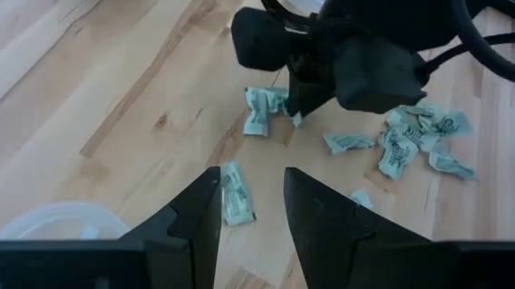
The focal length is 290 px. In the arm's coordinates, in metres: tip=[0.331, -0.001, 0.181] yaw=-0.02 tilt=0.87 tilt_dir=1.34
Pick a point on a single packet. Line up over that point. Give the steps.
Single packet: at (236, 193)
Where the gripper would land: (192, 241)
Error right in the image ≈ 0.038 m
Error up in the image ≈ 0.044 m
Image right, in the arm's axes = (cos(yaw), sin(yaw)) = (cos(-0.02), sin(-0.02)) = (1.000, -0.020)
Image up, in the arm's axes = (-sin(yaw), cos(yaw)) = (0.020, 1.000)
Move = error right · image right + error up · image up = 0.038 · (1.000, -0.020) + 0.044 · (0.020, 1.000) = (0.039, 0.043) m
New position = tip + move = (0.331, -0.001) + (0.039, 0.043) = (0.370, 0.042) m
Distance to move = √(0.039² + 0.043²) = 0.058 m
Lined up already (within 0.02 m)? 0.058 ≥ 0.02, so no
